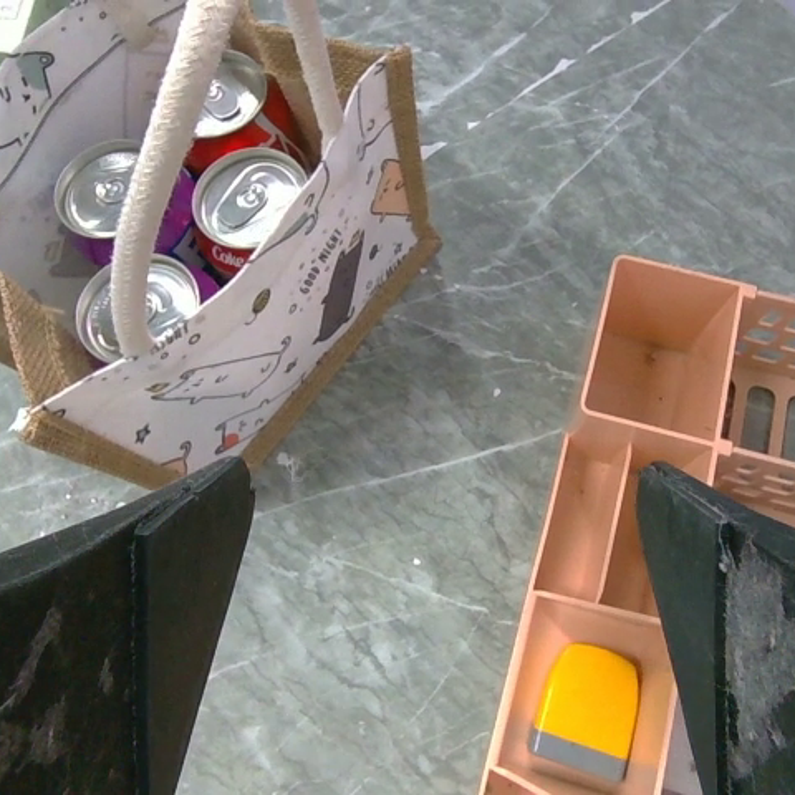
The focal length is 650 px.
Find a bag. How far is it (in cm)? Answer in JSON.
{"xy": [202, 393], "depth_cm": 28.6}
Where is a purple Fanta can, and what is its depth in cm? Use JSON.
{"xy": [93, 183], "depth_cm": 30.4}
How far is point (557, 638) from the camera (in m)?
0.318
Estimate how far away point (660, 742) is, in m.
0.256
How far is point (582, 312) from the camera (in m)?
0.406
